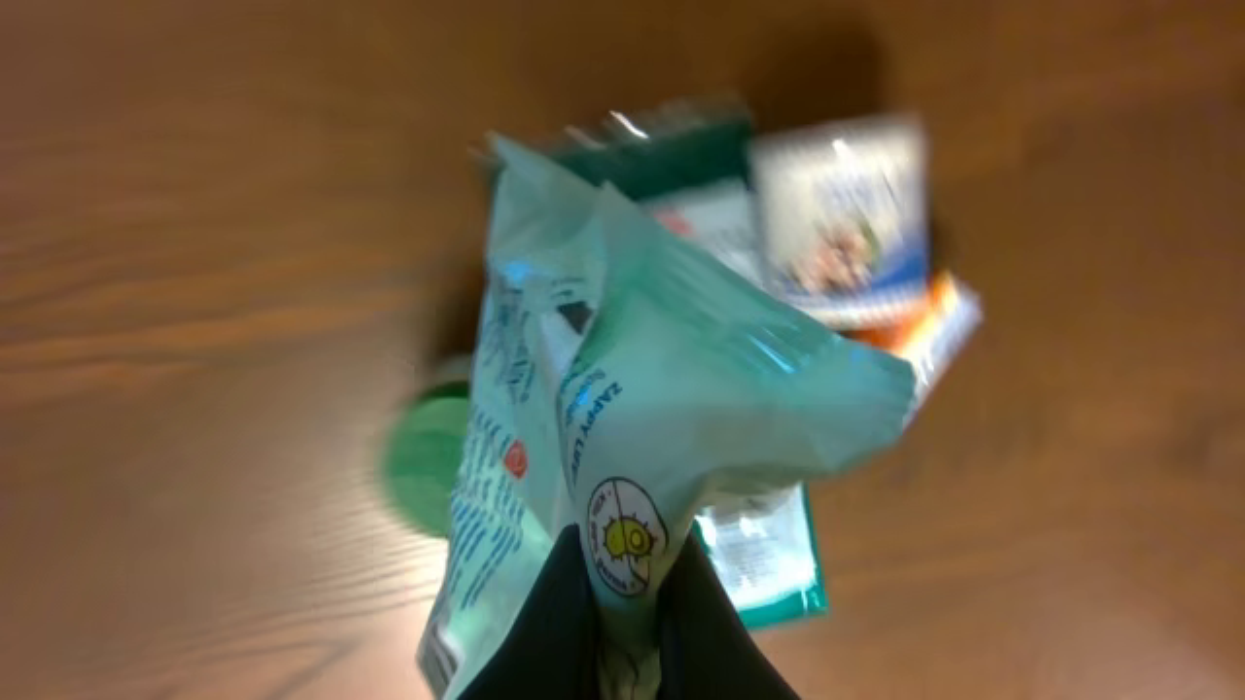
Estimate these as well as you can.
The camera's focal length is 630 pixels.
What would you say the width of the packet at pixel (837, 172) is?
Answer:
Approx. 7.9 centimeters
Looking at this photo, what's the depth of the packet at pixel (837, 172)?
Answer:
Approx. 29.1 centimeters
